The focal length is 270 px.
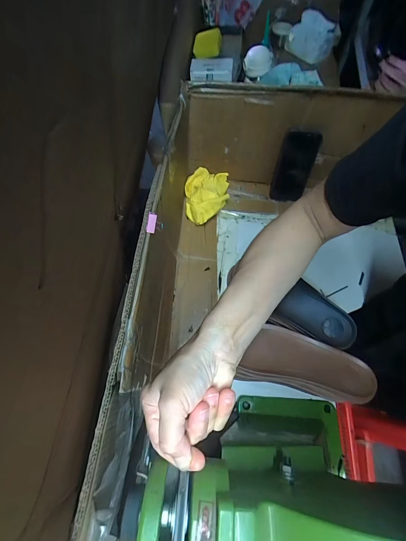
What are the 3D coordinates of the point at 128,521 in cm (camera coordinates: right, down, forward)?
(-5.9, 20.0, 21.7)

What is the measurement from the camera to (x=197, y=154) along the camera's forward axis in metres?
0.67

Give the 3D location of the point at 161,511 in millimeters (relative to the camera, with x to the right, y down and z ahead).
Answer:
(-34, 194, 219)

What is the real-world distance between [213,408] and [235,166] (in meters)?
0.59

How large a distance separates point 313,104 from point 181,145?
28.2 cm

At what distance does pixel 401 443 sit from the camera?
33.48 inches

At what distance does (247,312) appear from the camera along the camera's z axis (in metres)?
0.28

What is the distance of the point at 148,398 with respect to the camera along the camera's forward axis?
9.58 inches

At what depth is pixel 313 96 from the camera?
49.9cm

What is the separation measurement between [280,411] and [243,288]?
1.066 feet

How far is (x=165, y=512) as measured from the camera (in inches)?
8.84

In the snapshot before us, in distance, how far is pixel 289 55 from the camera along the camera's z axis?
2.767 ft

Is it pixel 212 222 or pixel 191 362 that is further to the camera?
pixel 212 222

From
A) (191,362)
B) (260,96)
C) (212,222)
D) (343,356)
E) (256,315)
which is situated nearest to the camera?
(191,362)

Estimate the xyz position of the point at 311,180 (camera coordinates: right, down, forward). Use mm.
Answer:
(267, -222, 670)

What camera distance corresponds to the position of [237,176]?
2.297 ft

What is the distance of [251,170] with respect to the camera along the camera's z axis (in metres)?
0.68

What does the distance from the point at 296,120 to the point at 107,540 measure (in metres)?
0.69

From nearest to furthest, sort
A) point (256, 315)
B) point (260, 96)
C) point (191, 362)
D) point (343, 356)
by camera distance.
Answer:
1. point (191, 362)
2. point (256, 315)
3. point (343, 356)
4. point (260, 96)

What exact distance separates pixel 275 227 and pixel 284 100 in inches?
12.85

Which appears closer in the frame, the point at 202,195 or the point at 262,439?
the point at 262,439

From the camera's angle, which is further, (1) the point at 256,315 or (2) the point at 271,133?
(2) the point at 271,133

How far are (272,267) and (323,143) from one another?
1.416 ft
